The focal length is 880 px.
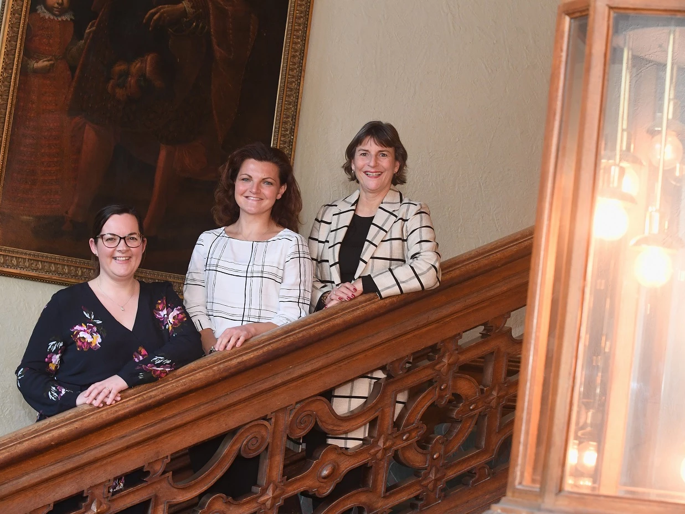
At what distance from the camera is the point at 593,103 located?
80.2 inches

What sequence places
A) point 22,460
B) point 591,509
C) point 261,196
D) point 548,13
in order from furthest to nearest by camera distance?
point 548,13 > point 261,196 > point 22,460 > point 591,509

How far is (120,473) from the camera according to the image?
9.12 feet

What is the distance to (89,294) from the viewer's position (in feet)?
10.8

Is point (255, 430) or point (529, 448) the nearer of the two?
point (529, 448)

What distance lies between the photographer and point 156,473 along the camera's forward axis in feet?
9.35

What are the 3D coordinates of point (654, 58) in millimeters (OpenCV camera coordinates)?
(717, -454, 2038)

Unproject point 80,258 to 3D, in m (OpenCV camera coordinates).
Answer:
(-1.32, 0.01, 4.43)

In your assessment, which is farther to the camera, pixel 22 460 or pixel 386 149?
pixel 386 149

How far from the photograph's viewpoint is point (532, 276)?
2099 millimetres

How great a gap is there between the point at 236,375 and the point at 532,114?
3105 millimetres

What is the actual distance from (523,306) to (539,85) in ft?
7.54

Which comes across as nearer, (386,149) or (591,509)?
(591,509)

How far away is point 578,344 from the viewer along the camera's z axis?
2008 millimetres

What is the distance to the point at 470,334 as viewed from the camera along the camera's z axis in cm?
542

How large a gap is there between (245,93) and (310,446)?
2.25 meters

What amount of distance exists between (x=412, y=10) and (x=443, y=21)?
0.64 feet

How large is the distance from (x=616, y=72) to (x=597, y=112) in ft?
0.34

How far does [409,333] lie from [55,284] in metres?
1.99

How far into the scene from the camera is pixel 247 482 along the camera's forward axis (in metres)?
3.24

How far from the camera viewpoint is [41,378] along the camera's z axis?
3.03 m

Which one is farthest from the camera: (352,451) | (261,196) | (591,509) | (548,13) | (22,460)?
(548,13)

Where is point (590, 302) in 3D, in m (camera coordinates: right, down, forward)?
(0.56, 0.10, 2.01)
